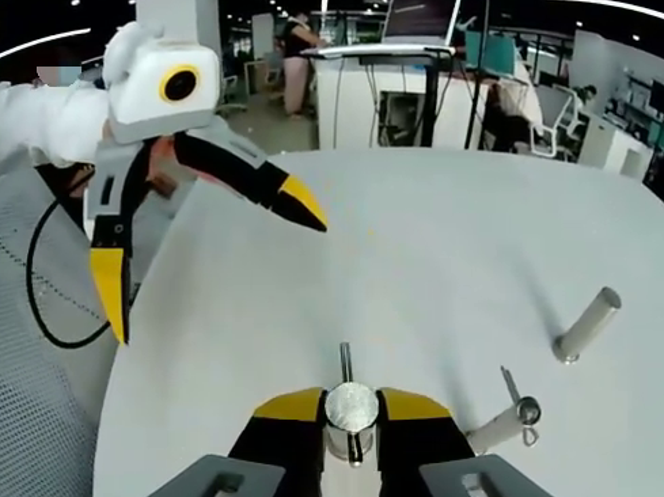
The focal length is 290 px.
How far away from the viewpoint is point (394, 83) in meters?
1.579

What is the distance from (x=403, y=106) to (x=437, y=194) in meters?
2.349

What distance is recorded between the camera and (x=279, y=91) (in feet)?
12.380

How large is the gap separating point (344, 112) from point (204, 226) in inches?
65.16

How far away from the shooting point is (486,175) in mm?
371

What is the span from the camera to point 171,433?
127 mm

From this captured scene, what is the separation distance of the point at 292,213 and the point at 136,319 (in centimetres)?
15.6

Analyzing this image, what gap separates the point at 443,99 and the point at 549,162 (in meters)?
1.450

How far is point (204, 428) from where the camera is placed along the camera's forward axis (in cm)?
13.3

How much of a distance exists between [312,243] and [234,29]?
5.196 m

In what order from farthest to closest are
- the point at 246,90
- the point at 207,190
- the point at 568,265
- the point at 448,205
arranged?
the point at 246,90
the point at 207,190
the point at 448,205
the point at 568,265

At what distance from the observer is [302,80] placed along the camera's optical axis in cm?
286.1

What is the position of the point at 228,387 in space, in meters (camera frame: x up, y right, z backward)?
(-0.084, -0.064, -0.155)

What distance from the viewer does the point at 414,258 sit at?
240mm

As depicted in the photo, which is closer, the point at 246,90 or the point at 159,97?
the point at 159,97

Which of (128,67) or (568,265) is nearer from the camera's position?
(128,67)

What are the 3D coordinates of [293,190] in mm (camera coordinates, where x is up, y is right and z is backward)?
(42, -28, -208)

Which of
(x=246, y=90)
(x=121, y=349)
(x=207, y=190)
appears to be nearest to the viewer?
(x=121, y=349)

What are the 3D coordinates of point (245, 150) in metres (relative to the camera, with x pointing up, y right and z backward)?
(0.075, -0.066, -0.205)

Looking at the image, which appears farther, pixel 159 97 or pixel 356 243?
pixel 356 243

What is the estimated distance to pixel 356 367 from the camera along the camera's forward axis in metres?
0.166

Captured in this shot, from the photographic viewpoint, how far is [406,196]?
31.9 centimetres

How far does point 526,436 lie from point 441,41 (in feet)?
1.929
